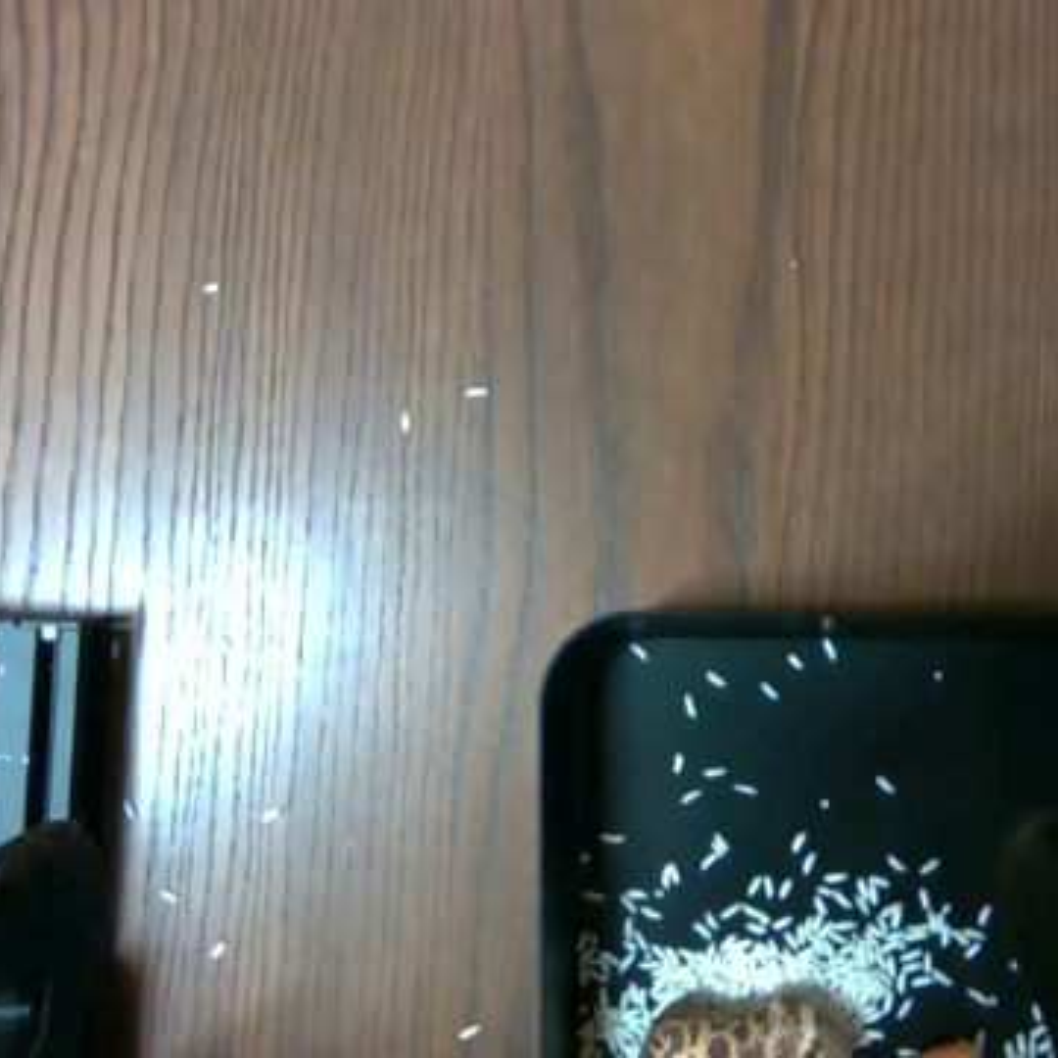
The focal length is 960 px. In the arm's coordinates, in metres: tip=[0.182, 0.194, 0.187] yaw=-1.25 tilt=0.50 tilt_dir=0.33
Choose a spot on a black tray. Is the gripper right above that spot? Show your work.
Black tray: at (974, 706)
Where the gripper would land: (552, 683)
Error right in the picture ~ 0.127 m
Error up in the picture ~ -0.010 m
Picture right, in the arm's axes = (cos(yaw), sin(yaw)) = (cos(-1.25), sin(-1.25)) = (0.315, -0.949)
Picture up, in the arm's axes = (-sin(yaw), cos(yaw)) = (0.949, 0.315)
Move = error right * picture right + error up * picture up = 0.127 * (0.315, -0.949) + (-0.010) * (0.949, 0.315) = (0.031, -0.124) m
New position = tip + move = (0.182, 0.194) + (0.031, -0.124) = (0.213, 0.070) m
Distance to move = sqrt(0.031**2 + (-0.124)**2) = 0.128 m
Lined up (within 0.02 m)? 0.128 >= 0.02, so no
